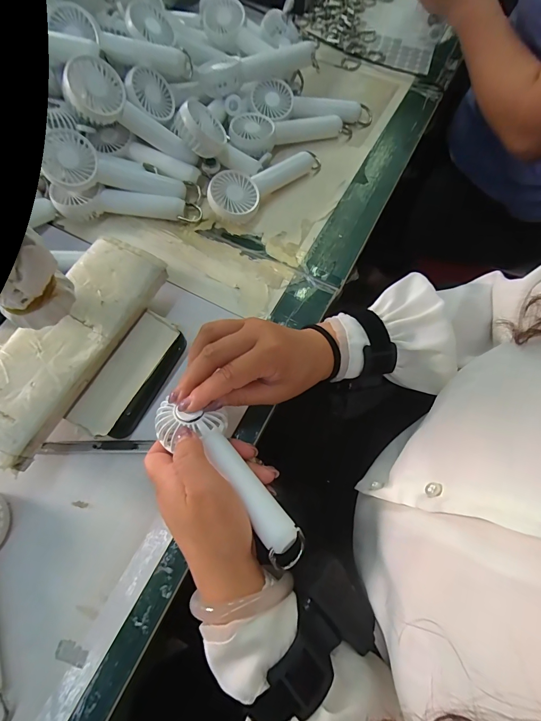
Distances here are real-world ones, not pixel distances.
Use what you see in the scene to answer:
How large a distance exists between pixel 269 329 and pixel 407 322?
0.449 ft

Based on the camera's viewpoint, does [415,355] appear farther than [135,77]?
No

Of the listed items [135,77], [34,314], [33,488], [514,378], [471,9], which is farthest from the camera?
[471,9]

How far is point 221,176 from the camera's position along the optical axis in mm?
391

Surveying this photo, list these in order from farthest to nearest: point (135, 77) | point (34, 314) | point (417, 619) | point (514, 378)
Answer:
point (135, 77), point (34, 314), point (514, 378), point (417, 619)

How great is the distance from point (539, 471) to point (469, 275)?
70.6cm

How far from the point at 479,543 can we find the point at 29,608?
323 millimetres

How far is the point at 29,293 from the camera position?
0.747 feet

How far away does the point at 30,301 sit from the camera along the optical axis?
22.9 cm

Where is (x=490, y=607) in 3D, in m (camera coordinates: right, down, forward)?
(0.105, 0.118, 0.166)

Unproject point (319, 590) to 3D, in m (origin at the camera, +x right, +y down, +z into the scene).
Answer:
(0.034, 0.159, 0.240)

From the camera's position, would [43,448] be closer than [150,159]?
Yes

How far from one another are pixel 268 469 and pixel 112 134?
0.432 metres

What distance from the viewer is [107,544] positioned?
289mm

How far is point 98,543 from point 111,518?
2.1 cm

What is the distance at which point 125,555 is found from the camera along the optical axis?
0.939 feet

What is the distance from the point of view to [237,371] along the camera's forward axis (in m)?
0.262

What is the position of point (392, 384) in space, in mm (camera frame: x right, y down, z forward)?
(128, 25, 365)

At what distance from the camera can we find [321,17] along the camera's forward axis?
22.66 inches

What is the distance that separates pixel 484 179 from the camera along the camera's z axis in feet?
1.914

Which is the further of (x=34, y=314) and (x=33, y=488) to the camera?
(x=33, y=488)

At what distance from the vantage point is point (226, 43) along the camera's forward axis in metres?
0.476

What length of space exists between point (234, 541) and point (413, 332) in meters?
0.233
